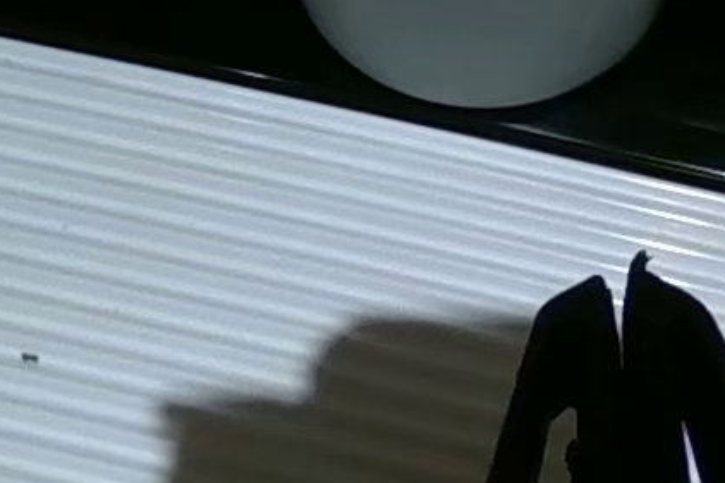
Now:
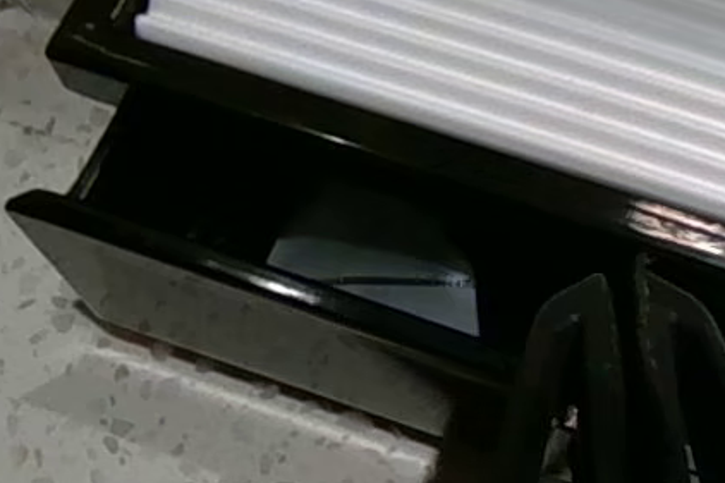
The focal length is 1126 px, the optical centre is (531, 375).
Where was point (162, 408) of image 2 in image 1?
out of view
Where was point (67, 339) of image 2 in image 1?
out of view
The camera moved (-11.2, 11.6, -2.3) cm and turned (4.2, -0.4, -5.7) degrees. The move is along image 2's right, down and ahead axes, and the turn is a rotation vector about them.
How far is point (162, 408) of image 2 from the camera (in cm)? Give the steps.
Match in image 1: out of view, so can't triangulate
Estimated depth ≈ 20.1 cm
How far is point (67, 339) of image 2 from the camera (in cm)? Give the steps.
Match in image 1: out of view, so can't triangulate
Estimated depth ≈ 20.5 cm
